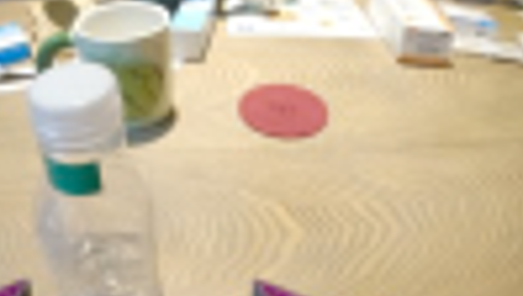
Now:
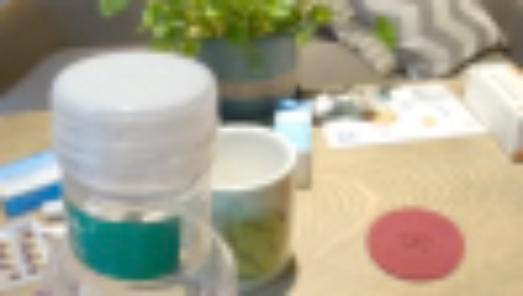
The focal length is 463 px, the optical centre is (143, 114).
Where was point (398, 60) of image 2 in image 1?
out of view
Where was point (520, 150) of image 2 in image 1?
[406, 54]
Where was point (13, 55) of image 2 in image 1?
out of view
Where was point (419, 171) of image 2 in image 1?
[303, 59]
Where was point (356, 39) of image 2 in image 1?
out of view
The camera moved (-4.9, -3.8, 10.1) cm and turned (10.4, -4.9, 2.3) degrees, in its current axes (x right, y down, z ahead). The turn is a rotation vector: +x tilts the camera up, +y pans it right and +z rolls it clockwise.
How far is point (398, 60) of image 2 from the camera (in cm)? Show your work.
In image 1: out of view, so can't triangulate
Depth by eye ≈ 115.1 cm
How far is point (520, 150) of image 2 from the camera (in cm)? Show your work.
In image 1: (406, 54)
Lens distortion: too large to triangulate
Depth by eye ≈ 36.9 cm
